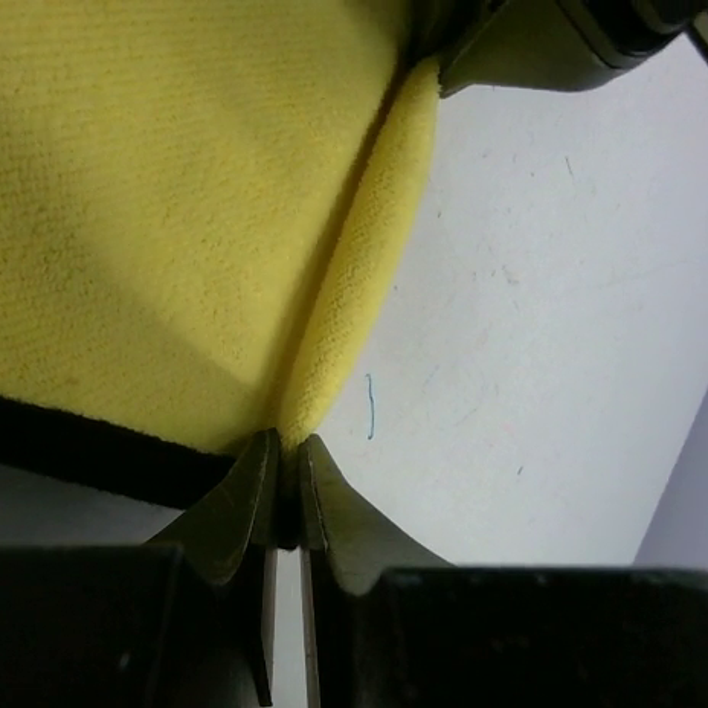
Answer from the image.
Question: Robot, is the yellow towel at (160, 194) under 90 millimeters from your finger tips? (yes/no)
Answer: yes

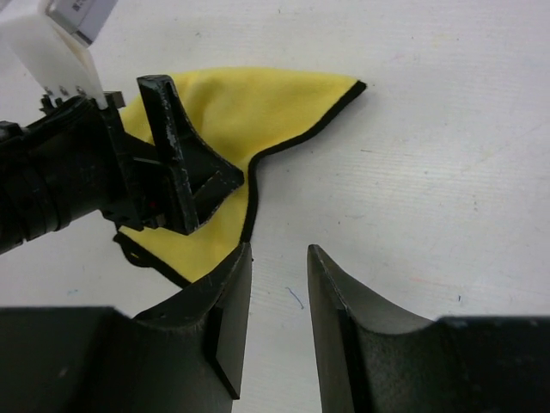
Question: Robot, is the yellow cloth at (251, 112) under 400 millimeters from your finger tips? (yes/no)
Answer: yes

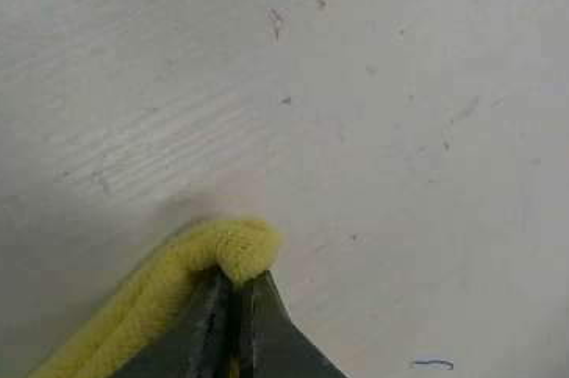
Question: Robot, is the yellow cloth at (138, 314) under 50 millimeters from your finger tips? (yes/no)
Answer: yes

